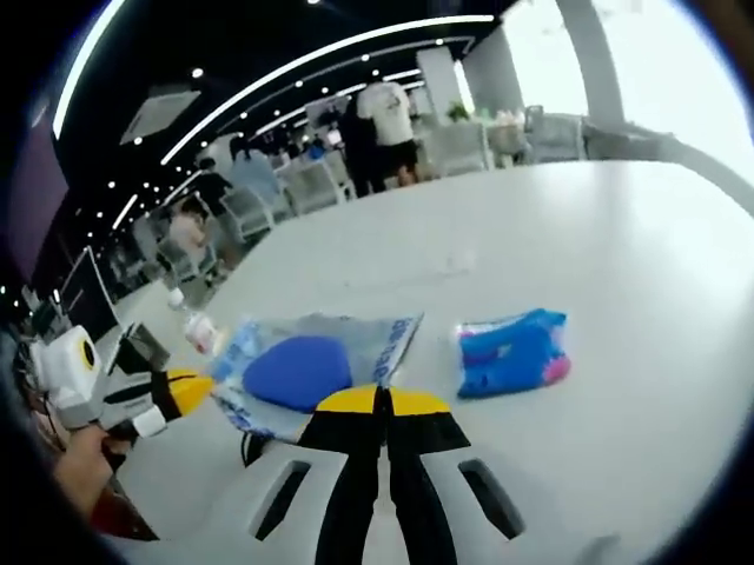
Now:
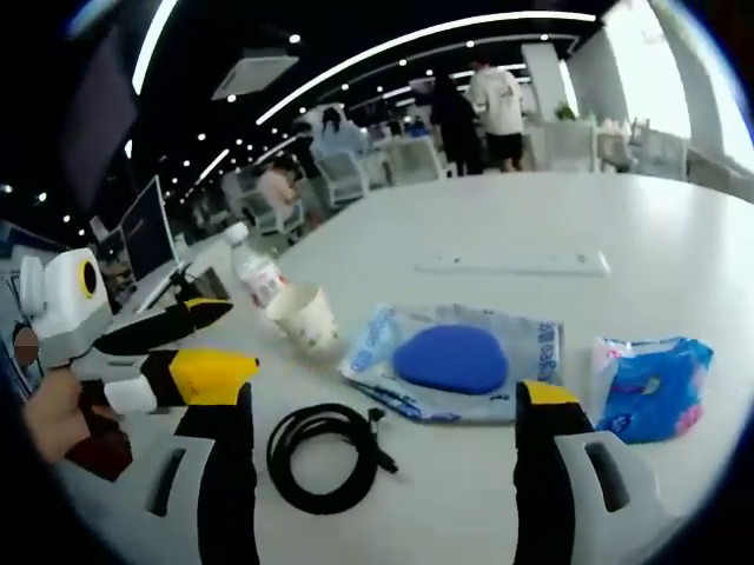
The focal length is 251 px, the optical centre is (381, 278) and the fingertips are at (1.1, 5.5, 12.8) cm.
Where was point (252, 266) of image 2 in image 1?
[193, 322]
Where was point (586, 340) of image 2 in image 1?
[446, 329]
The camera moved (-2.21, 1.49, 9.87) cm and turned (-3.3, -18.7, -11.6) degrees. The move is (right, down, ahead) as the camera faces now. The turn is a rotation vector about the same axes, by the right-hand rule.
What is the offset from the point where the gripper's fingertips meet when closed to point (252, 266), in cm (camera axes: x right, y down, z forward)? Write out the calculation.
In image 1: (193, 322)
Lens distortion: too large to triangulate
Estimated depth ~ 28.5 cm
Right of the camera ~ -16.2 cm
Down from the camera ~ -1.5 cm
Offset = (right, down, depth) - fingertips = (-16.2, -1.5, 28.5) - (1.1, 5.5, 12.8) = (-17.3, -7.0, 15.7) cm
Would the fingertips close on that exact spot? no
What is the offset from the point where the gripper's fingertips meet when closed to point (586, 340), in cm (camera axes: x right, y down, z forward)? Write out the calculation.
In image 1: (446, 329)
Lens distortion: too large to triangulate
Estimated depth ~ 17.9 cm
Right of the camera ~ 20.1 cm
Down from the camera ~ 6.2 cm
Offset = (right, down, depth) - fingertips = (20.1, 6.2, 17.9) - (1.1, 5.5, 12.8) = (19.0, 0.7, 5.1) cm
Would the fingertips close on that exact spot? no
